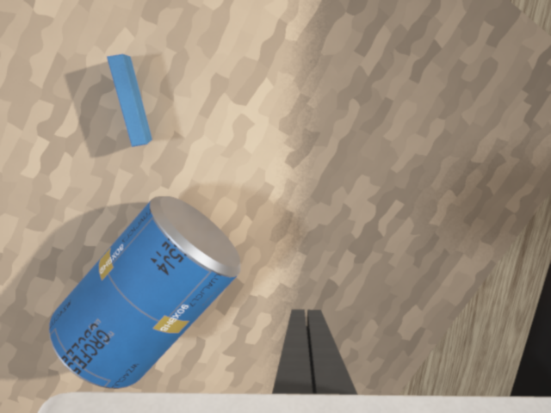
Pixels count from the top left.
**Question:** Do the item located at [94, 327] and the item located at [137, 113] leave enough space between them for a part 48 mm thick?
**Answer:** No

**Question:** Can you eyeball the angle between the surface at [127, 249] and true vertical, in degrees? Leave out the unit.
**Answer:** 36

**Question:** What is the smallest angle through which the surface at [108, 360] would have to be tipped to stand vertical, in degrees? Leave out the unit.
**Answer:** 87

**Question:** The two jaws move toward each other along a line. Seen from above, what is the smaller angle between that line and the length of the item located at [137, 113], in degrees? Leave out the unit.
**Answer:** 81

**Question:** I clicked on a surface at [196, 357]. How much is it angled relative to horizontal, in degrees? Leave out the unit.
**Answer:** 0

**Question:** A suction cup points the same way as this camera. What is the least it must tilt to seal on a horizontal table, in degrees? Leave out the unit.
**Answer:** 20

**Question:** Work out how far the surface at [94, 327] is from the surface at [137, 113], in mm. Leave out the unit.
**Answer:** 130

